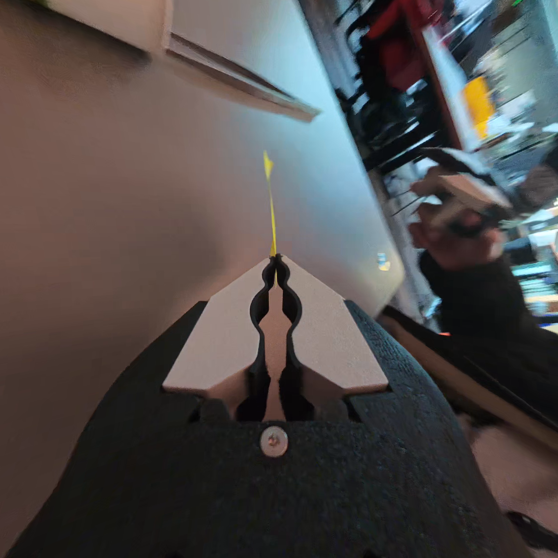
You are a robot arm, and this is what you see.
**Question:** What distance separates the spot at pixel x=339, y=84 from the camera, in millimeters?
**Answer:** The spot at pixel x=339, y=84 sits about 2153 mm away.

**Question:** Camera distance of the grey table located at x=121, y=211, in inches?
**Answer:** The camera is 7.1 in from the grey table located at x=121, y=211.

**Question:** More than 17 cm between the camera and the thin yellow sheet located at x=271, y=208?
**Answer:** yes

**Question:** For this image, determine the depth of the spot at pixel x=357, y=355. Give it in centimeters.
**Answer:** It's roughly 7.3 cm from the lens.

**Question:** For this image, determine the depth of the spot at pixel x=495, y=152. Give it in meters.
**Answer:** 1.921 m, roughly.

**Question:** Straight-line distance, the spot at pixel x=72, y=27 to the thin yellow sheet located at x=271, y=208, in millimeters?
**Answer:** It comes to 215 mm.

